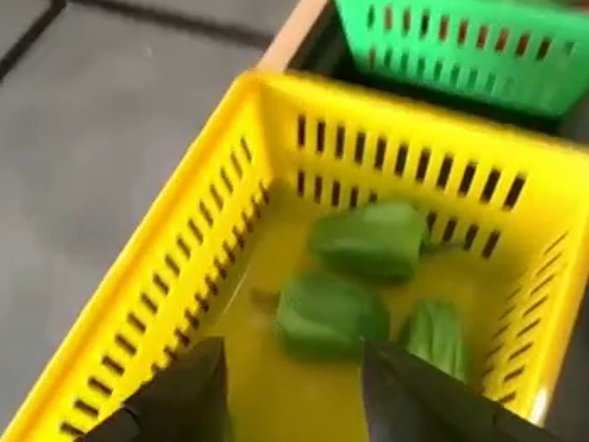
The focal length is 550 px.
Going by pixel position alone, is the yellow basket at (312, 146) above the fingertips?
yes

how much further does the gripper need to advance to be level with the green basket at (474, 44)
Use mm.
120 millimetres

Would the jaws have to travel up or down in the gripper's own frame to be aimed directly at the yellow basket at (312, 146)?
up

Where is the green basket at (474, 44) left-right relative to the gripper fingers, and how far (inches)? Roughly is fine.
right: 3 inches

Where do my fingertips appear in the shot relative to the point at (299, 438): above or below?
above

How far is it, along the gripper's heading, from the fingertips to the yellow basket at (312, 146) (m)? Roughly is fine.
0.09 metres

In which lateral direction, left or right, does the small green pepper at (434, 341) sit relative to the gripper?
right

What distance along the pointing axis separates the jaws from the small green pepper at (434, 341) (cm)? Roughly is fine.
5 centimetres

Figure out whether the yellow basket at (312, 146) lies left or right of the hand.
right

